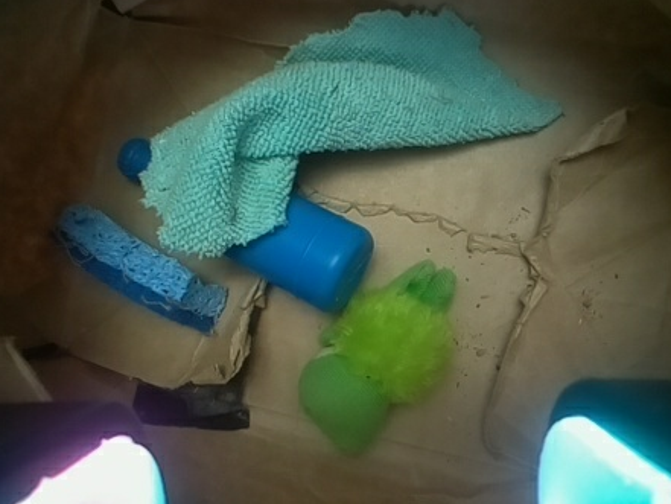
Query: please estimate depth for the point at [368, 133]
In cm, please. Just the number.
Result: 19.3
Query: Does this frame include the teal terry rag?
Result: yes
Query: Where in the image can you see a blue sponge?
Result: [137, 270]
